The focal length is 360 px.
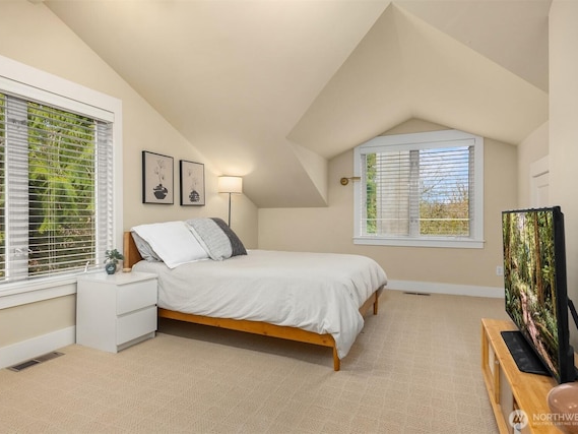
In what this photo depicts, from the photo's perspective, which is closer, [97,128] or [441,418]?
[441,418]

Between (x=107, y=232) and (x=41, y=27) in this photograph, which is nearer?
(x=41, y=27)

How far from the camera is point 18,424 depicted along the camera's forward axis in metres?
1.69

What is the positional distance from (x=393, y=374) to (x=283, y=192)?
10.2 feet

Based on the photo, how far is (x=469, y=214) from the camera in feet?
15.4

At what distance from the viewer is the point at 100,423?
1.71 meters

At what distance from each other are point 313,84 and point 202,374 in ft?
8.03

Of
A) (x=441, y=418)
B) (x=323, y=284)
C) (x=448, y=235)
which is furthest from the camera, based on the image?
(x=448, y=235)

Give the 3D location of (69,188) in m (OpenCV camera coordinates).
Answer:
(-1.81, -0.23, 2.88)

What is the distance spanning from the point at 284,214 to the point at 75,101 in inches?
129

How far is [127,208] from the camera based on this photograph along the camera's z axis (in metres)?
3.33

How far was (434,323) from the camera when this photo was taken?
11.1ft

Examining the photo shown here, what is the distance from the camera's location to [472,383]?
86.1 inches

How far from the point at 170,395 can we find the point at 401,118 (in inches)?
163

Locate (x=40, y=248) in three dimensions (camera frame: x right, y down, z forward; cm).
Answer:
(-190, 24, 265)

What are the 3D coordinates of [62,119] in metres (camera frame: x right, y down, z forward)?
(-1.84, -0.79, 2.83)

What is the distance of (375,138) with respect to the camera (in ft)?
16.7

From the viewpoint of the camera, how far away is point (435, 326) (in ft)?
10.8

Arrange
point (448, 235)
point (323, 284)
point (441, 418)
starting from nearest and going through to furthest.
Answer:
point (441, 418)
point (323, 284)
point (448, 235)

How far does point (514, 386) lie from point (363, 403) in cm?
83

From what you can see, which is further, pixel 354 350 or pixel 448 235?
pixel 448 235

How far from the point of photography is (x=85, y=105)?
2914 millimetres

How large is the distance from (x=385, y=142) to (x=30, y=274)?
4330 millimetres
